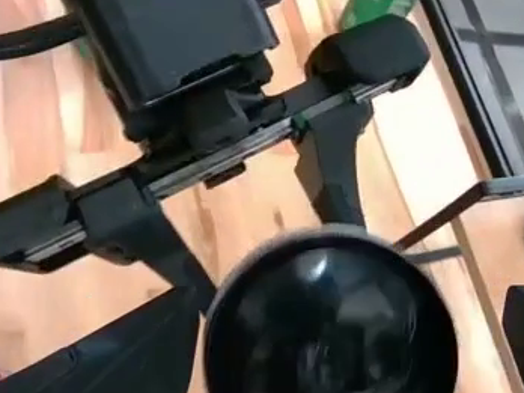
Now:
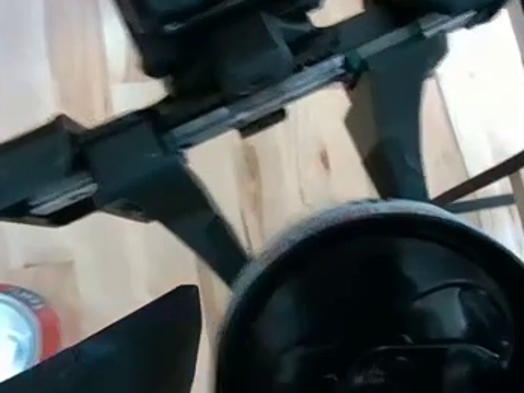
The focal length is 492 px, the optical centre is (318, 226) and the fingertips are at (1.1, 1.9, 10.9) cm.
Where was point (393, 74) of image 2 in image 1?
[332, 132]
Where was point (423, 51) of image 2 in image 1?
[355, 113]
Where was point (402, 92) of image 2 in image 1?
[340, 146]
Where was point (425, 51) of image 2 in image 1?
[356, 113]
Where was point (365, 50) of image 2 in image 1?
[308, 113]
